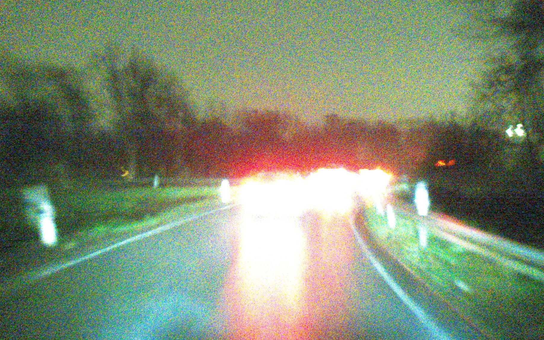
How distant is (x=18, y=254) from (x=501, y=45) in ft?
34.4

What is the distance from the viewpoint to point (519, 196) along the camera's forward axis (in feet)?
39.4

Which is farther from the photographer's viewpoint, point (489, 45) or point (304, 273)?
point (489, 45)

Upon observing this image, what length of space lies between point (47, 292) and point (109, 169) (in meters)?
64.1

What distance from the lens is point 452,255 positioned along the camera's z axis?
27.5 feet

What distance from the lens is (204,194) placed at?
1396 inches

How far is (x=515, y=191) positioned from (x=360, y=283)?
7.16 m

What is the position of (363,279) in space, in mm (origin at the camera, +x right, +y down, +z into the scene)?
(1347, 1542, 7087)

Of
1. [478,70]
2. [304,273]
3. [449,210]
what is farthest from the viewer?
[449,210]

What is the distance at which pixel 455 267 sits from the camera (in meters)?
7.43

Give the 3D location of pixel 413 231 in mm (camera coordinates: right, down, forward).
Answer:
(3519, 1461, 11960)

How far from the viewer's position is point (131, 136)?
54.5 meters

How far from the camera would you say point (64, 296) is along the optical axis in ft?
19.5

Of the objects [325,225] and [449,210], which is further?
[449,210]

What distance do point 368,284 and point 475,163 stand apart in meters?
8.22

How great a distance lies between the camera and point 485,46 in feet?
33.7

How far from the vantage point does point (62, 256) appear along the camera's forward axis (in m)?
8.61

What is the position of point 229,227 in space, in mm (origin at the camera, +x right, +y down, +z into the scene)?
(-1147, 1485, 13060)

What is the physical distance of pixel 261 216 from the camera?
14131mm

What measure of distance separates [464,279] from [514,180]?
8.83 m

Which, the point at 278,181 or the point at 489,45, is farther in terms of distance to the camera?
the point at 278,181

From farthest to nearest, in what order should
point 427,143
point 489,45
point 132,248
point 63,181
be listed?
point 63,181, point 427,143, point 489,45, point 132,248

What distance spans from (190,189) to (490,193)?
85.3 ft
